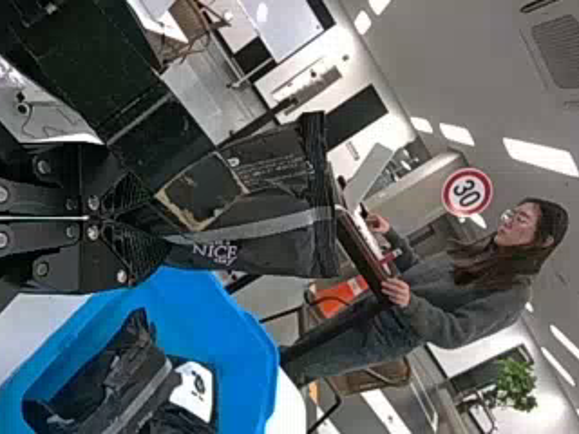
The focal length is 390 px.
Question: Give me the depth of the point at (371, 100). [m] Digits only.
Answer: 6.11

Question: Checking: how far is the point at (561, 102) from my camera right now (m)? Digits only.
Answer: 2.96

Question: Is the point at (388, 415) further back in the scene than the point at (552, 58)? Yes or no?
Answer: yes

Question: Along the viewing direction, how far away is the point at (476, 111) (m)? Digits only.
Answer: 4.30

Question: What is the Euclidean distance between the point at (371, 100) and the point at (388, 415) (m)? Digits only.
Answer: 4.42

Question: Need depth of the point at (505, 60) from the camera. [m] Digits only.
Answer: 3.34

